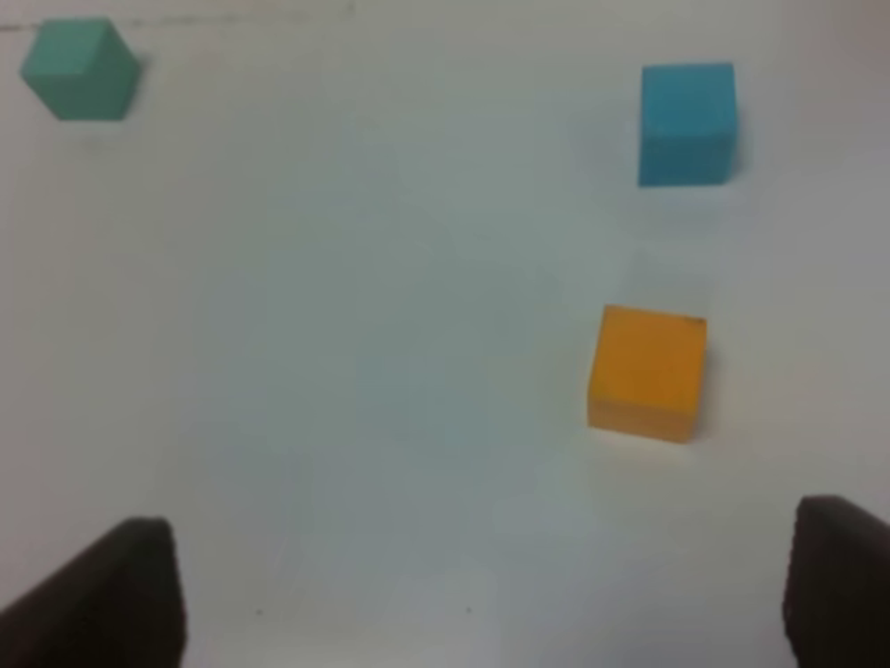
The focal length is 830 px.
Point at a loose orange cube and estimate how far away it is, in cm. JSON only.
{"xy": [647, 370], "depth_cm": 32.2}
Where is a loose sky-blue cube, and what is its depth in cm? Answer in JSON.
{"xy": [689, 121], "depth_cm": 36.6}
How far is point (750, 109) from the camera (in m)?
0.412
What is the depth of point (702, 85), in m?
0.373
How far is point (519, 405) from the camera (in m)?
0.363
